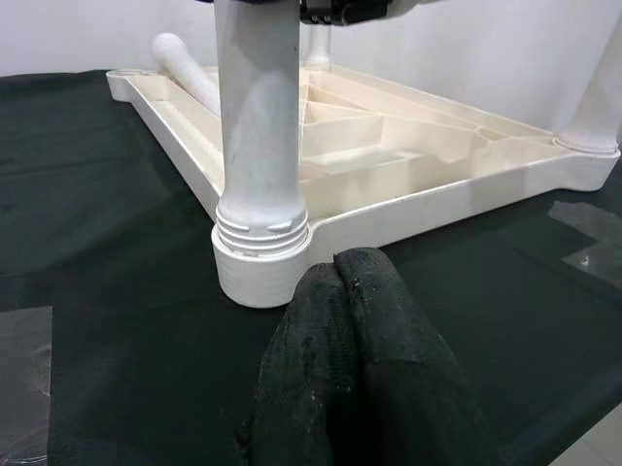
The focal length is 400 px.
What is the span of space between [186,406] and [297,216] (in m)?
0.10

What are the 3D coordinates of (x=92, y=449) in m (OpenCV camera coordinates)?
(-0.083, 0.081, 0.150)

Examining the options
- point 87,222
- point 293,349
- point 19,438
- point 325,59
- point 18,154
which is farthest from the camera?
point 325,59

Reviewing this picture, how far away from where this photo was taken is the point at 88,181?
320 millimetres

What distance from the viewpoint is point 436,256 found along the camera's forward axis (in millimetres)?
259

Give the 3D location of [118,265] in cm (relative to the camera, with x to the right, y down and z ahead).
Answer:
(-11.6, 1.7, 23.5)

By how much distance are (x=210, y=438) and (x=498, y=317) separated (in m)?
0.16

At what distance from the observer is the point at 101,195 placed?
302mm

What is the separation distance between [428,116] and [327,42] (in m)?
0.27

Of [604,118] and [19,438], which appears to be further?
[604,118]

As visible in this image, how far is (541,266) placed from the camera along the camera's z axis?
264 mm

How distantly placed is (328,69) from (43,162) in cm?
39.5

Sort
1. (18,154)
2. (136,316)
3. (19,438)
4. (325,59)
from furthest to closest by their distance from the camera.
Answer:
(325,59) → (18,154) → (136,316) → (19,438)

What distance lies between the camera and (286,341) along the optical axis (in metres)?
0.07

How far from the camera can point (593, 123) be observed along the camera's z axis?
32.7cm

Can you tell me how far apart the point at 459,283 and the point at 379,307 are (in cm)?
19.1

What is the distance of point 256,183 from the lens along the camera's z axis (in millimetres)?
175

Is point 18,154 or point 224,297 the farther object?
point 18,154

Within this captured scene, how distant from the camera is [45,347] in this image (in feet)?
0.61

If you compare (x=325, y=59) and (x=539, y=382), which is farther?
(x=325, y=59)

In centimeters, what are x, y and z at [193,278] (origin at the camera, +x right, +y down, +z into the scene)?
(-6.9, 2.4, 23.0)

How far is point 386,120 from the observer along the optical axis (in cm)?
40.4

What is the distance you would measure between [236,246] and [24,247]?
0.15 metres
